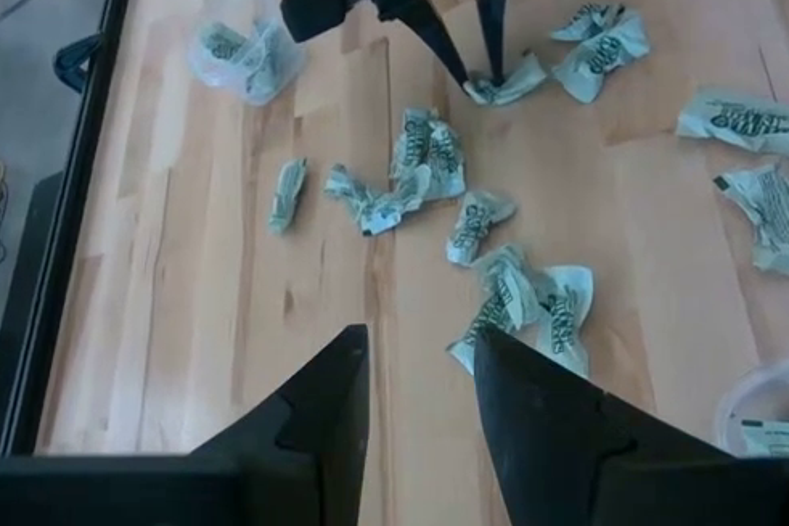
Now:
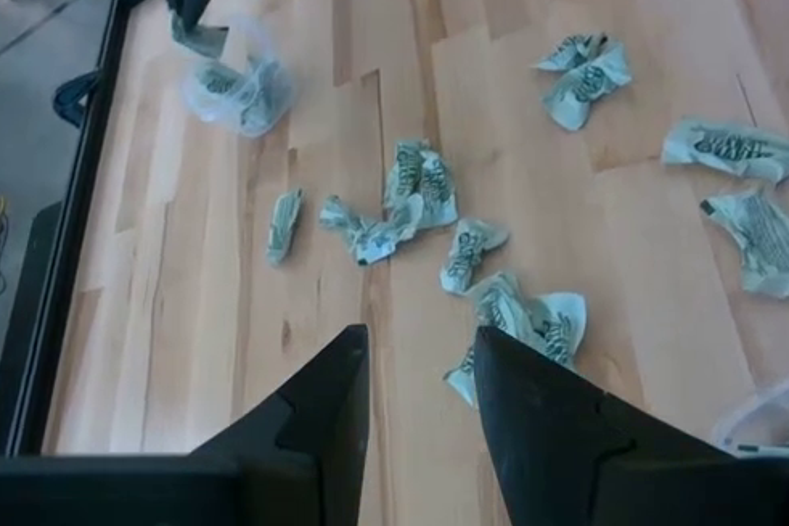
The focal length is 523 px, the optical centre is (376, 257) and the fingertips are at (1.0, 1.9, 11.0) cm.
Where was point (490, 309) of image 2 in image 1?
[495, 281]
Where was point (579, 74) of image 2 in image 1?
[594, 45]
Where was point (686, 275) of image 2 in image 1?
[697, 251]
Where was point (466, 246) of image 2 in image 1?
[473, 219]
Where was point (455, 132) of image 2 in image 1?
[465, 102]
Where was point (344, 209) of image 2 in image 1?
[350, 179]
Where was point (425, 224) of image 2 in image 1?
[431, 195]
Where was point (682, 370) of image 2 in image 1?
[688, 345]
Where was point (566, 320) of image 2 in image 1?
[572, 294]
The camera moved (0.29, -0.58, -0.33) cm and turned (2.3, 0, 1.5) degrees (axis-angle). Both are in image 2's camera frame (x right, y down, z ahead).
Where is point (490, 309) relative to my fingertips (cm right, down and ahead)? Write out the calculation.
In image 1: (495, 281)
Lens distortion: small
With the camera's turn undone = (495, 281) rotated by (-2.3, 0, -1.5) degrees = (496, 299)
Shift in y = 299 - 309 = -10 px
Pixels from centre = 299 - 257 = 42 px
Depth = (focal length * move down - pixels from centre * move ahead) / shift = (523 * (-0.58) - 42 * (-0.33)) / (-10) = (-303.34 - (-13.86)) / (-10) = -289.48 / (-10) = 28.9 cm
Right of the camera = (x - centre x) * depth / focal length = (490 - 376) * 28.9 / 523 = 6.3 cm
Down from the camera = (y - centre y) * depth / focal length = (309 - 257) * 28.9 / 523 = 2.9 cm
Offset = (right, down, depth) - fingertips = (6.3, 2.9, 28.9) - (1.0, 1.9, 11.0) = (5.3, 1.0, 17.9) cm
Between the fingers? no
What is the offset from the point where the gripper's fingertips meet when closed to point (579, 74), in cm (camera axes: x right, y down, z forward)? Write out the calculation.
In image 1: (594, 45)
Lens distortion: small, but the parallax is too slight for a reliable depth
Estimated depth ≈ 30.3 cm
Right of the camera ≈ 11.9 cm
Down from the camera ≈ -10.7 cm
Offset = (right, down, depth) - fingertips = (11.9, -10.7, 30.3) - (1.0, 1.9, 11.0) = (10.9, -12.6, 19.3) cm
Between the fingers? no
